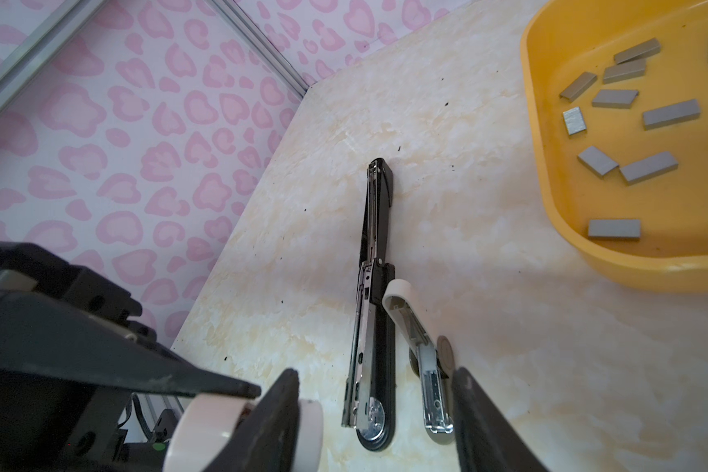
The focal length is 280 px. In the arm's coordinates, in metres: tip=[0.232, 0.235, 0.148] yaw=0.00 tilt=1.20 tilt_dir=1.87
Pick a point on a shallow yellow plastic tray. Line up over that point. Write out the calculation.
Shallow yellow plastic tray: at (694, 227)
Going straight down, the gripper lands at: (499, 410)
Error right in the picture ~ 0.139 m
Error up in the picture ~ 0.081 m
Picture right, in the arm's axes = (cos(yaw), sin(yaw)) = (cos(0.00), sin(0.00)) = (1.000, 0.000)
Picture up, in the arm's axes = (-sin(yaw), cos(yaw)) = (0.000, 1.000)
Move = error right * picture right + error up * picture up = 0.139 * (1.000, 0.000) + 0.081 * (0.000, 1.000) = (0.139, 0.081) m
New position = tip + move = (0.232, 0.235) + (0.139, 0.081) = (0.371, 0.316) m
Distance to move = sqrt(0.139**2 + 0.081**2) = 0.161 m
Lined up to begin with (within 0.02 m)? 0.161 >= 0.02, so no
